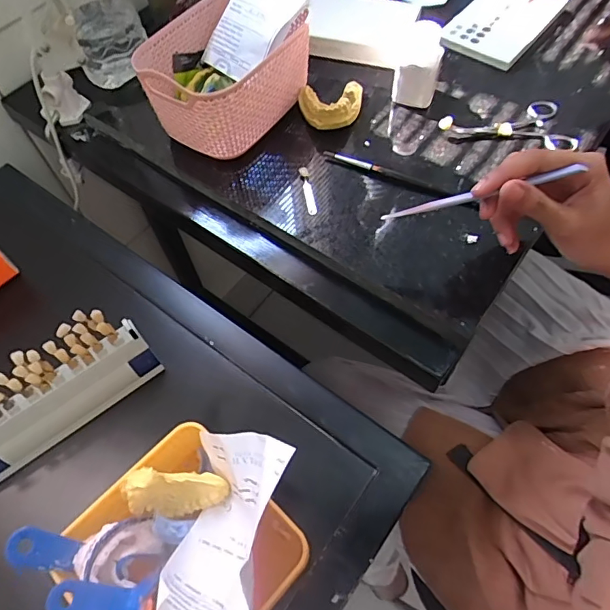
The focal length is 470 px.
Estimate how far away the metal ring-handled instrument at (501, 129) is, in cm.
47.3
